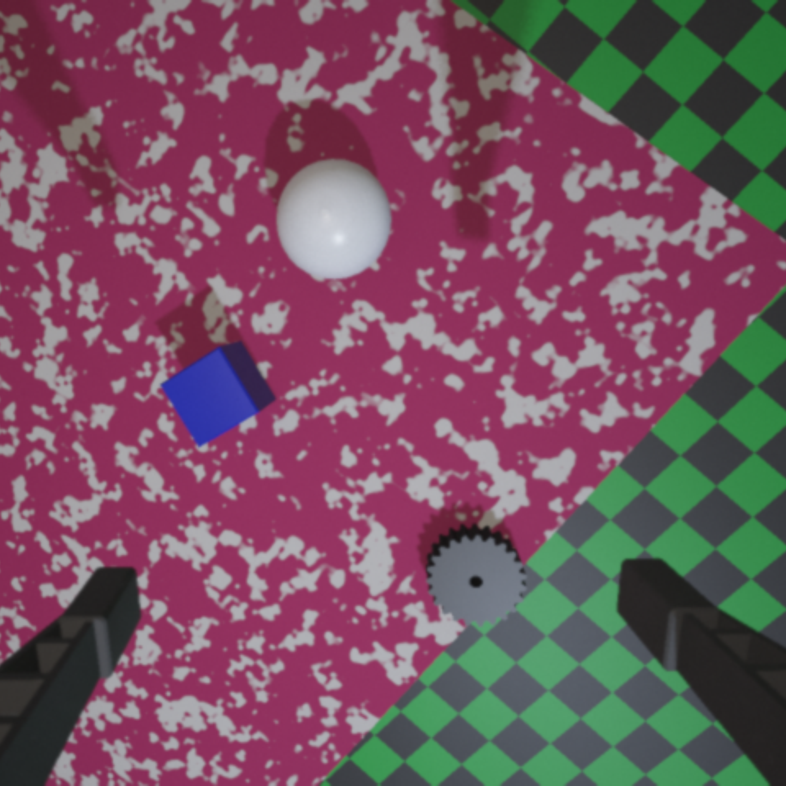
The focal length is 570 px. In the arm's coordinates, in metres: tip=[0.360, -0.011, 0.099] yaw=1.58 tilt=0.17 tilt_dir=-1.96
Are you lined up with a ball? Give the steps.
Ball: pixel (333, 218)
Going straight down, the gripper lands at: (395, 451)
Offset right in the image ≈ -0.018 m
Offset up in the image ≈ 0.092 m
Image right, in the arm's axes = (cos(yaw), sin(yaw)) = (cos(1.58), sin(1.58)) = (-0.009, 1.000)
Image up, in the arm's axes = (-sin(yaw), cos(yaw)) = (-1.000, -0.009)
Move = offset right × image right + offset up × image up = -0.018 × (-0.009, 1.000) + 0.092 × (-1.000, -0.009) = (-0.092, -0.019) m
Target = tip + move = (0.360, -0.011) + (-0.092, -0.019) = (0.268, -0.030) m
Length of the move = √((-0.092)² + (-0.019)²) = 0.094 m
Lined up (within 0.02 m)? 0.094 ≥ 0.02, so no
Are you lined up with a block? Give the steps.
Block: pixel (218, 392)
Going straight down, the gripper lands at: (395, 451)
Offset right in the image ≈ -0.068 m
Offset up in the image ≈ 0.031 m
Image right, in the arm's axes = (cos(yaw), sin(yaw)) = (cos(1.58), sin(1.58)) = (-0.009, 1.000)
Image up, in the arm's axes = (-sin(yaw), cos(yaw)) = (-1.000, -0.009)
Move = offset right × image right + offset up × image up = -0.068 × (-0.009, 1.000) + 0.031 × (-1.000, -0.009) = (-0.030, -0.068) m
Target = tip + move = (0.360, -0.011) + (-0.030, -0.068) = (0.330, -0.079) m
Length of the move = √((-0.030)² + (-0.068)²) = 0.074 m
Lined up (within 0.02 m)? 0.074 ≥ 0.02, so no
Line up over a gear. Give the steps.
Gear: pixel (477, 588)
Going straight down, the gripper lands at: (395, 451)
Offset right in the image ≈ 0.034 m
Offset up in the image ≈ -0.054 m
Image right, in the arm's axes = (cos(yaw), sin(yaw)) = (cos(1.58), sin(1.58)) = (-0.009, 1.000)
Image up, in the arm's axes = (-sin(yaw), cos(yaw)) = (-1.000, -0.009)
Move = offset right × image right + offset up × image up = 0.034 × (-0.009, 1.000) + (-0.054) × (-1.000, -0.009) = (0.054, 0.034) m
Target = tip + move = (0.360, -0.011) + (0.054, 0.034) = (0.414, 0.023) m
Length of the move = √(0.054² + 0.034²) = 0.064 m
Already lined up (within 0.02 m)? 0.064 ≥ 0.02, so no
